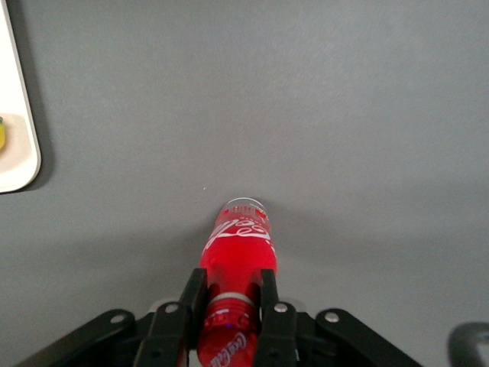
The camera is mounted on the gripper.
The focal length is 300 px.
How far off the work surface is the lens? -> about 29.7 cm
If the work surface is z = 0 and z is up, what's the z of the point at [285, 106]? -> about 0.0 cm
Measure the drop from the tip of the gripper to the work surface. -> about 15.0 cm
